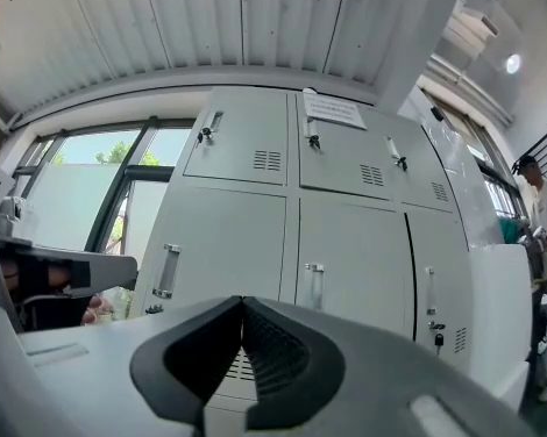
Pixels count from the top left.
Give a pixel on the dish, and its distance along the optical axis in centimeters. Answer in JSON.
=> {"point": null, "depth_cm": null}
Do you see a white paper label anywhere? Answer in JSON.
=> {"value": true}
How far back from pixel (220, 163) is pixel (199, 61) along the optical axis, in centimeters? A rough figure will do. Answer in JSON.
=> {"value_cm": 74}
